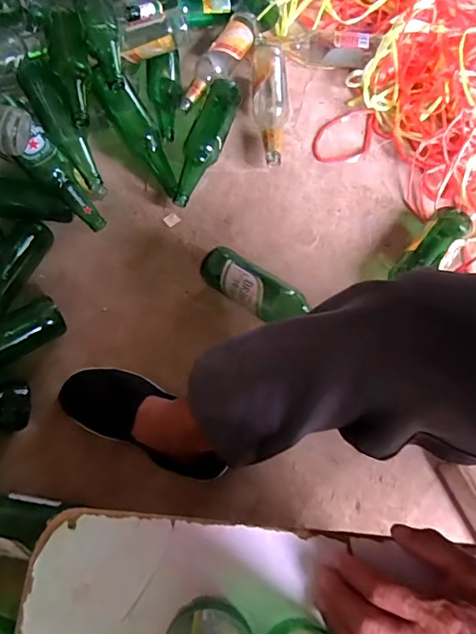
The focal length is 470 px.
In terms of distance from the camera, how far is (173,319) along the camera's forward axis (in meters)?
0.750

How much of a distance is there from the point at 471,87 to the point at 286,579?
82.3cm

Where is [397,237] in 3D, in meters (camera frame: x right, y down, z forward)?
(0.273, -0.143, 0.812)

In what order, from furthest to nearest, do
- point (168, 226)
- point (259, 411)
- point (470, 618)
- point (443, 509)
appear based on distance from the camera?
point (168, 226), point (443, 509), point (259, 411), point (470, 618)

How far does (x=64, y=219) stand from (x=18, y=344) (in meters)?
0.225

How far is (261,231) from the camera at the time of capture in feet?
2.612

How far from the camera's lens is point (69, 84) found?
0.675m

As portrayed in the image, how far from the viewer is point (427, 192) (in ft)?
2.704

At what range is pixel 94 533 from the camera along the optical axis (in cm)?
41.6

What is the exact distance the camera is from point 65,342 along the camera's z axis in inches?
28.66

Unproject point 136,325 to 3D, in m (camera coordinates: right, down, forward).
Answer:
(-0.161, 0.008, 0.747)

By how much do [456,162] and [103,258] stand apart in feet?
2.084

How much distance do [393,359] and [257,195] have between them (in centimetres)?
52.8

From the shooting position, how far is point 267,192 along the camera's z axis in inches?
32.09

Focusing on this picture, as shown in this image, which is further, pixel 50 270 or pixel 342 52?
pixel 342 52

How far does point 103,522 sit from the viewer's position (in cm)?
41.9

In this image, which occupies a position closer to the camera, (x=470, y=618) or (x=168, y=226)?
(x=470, y=618)

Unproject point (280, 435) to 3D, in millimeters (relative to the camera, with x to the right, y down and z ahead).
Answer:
(41, 114, 502)

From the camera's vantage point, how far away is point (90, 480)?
2.259ft

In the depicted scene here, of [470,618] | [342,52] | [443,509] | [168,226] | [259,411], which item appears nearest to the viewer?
[470,618]

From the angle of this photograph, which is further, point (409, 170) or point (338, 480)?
point (409, 170)

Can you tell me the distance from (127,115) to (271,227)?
331 mm

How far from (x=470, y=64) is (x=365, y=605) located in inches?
34.66
